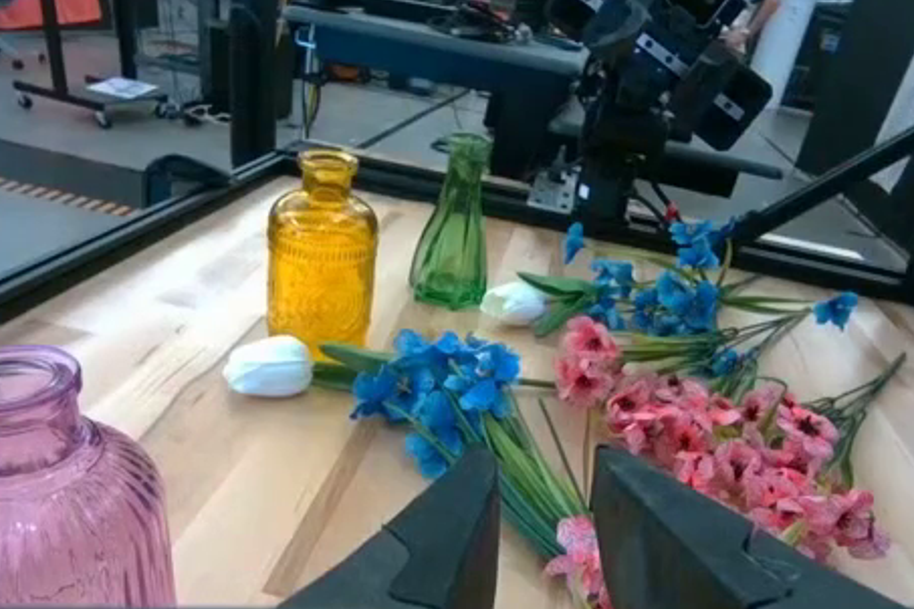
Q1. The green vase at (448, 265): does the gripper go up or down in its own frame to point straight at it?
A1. Down

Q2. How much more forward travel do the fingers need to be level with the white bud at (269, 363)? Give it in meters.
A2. 0.241 m

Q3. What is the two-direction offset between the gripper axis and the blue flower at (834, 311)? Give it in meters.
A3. 0.232 m right, then 0.071 m down

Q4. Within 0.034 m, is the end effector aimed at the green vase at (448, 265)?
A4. Nope

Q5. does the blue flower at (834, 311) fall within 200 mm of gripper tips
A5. Nope

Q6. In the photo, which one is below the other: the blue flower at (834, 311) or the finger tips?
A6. The finger tips

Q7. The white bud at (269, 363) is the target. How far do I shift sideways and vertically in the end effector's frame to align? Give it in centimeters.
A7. 13.4 cm left, then 7.0 cm down

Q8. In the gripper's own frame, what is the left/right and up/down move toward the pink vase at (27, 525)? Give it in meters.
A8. 0.120 m left, then 0.034 m down

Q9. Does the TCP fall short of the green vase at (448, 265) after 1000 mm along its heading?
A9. Nope

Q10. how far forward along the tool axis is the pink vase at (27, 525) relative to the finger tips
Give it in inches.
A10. 1.3 in

